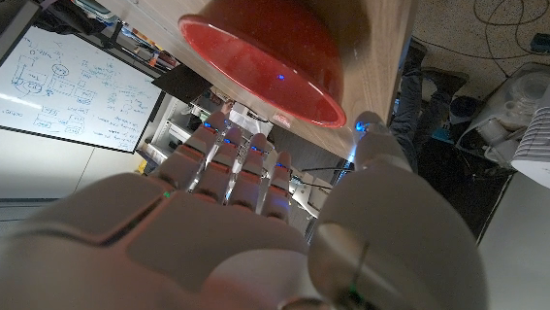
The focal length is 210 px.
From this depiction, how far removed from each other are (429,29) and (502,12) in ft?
1.031

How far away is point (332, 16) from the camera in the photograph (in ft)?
0.520

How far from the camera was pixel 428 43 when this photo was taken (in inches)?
51.59

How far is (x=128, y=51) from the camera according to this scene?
191.5 centimetres

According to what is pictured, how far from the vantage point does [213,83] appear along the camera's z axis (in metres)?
0.871

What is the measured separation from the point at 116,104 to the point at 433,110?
265.3 cm

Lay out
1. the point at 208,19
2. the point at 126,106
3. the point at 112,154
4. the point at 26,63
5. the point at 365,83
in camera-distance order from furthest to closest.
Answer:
the point at 112,154 → the point at 126,106 → the point at 26,63 → the point at 365,83 → the point at 208,19

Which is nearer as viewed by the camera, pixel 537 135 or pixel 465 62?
pixel 537 135

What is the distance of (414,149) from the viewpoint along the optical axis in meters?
1.443

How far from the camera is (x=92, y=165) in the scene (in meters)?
2.284

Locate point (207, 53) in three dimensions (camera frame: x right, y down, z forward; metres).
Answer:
(-0.070, -0.097, 0.225)

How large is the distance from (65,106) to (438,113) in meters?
2.864

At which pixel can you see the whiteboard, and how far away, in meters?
(63,96), 1.734 meters

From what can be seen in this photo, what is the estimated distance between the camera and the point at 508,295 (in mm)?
1415

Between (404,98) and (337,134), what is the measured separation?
119.7cm

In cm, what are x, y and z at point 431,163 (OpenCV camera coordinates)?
(147.9, 7.6, 198.2)

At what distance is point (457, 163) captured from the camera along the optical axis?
1836mm

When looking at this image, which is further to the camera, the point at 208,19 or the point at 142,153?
the point at 142,153
